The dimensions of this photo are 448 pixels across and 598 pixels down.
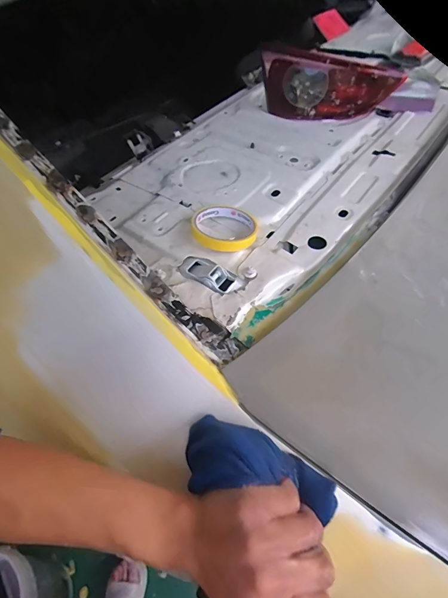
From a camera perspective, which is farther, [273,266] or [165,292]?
[273,266]

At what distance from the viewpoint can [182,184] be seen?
1.736 ft

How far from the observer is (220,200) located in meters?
0.504

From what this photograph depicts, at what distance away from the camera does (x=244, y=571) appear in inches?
9.06

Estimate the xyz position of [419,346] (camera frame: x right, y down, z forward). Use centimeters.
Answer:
(20.9, 5.1, 36.0)

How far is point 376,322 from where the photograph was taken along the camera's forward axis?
14.38 inches

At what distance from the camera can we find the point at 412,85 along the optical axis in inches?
26.09

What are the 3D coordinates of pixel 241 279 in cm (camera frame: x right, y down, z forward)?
(2.1, -2.3, 40.7)

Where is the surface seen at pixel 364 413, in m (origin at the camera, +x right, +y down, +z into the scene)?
(0.137, 0.112, 0.329)

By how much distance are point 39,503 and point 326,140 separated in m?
0.644

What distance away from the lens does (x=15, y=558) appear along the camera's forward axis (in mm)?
909

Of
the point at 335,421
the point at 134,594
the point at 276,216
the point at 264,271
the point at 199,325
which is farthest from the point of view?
the point at 134,594

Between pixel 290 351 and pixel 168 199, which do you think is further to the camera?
pixel 168 199

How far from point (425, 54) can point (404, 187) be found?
498mm

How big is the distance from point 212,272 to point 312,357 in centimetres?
14.9

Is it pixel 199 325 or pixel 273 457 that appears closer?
pixel 273 457

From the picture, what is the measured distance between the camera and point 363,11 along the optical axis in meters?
1.032

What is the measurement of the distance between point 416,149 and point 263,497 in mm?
575

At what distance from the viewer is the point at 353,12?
105.5 centimetres

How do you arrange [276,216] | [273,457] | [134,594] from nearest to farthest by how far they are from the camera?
[273,457], [276,216], [134,594]

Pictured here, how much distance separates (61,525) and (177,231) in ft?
1.105

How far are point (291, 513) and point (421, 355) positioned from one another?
0.214m

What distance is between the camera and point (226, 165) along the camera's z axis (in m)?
0.545
